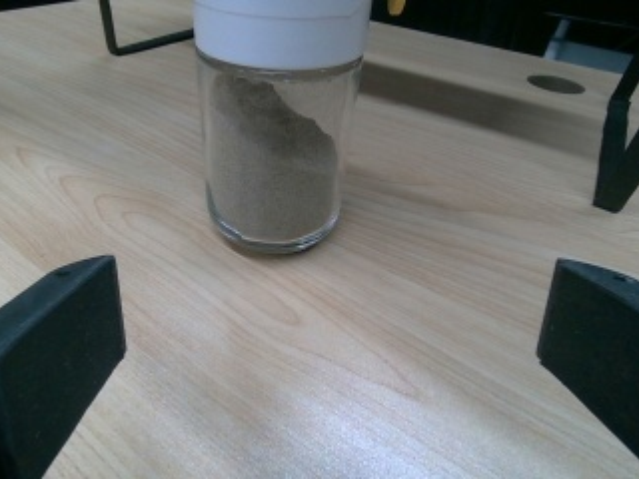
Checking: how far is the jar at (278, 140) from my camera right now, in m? Approx. 0.143 meters.
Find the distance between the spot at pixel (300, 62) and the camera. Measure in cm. Approx. 12.6 centimeters.
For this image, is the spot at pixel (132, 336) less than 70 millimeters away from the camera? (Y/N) N.
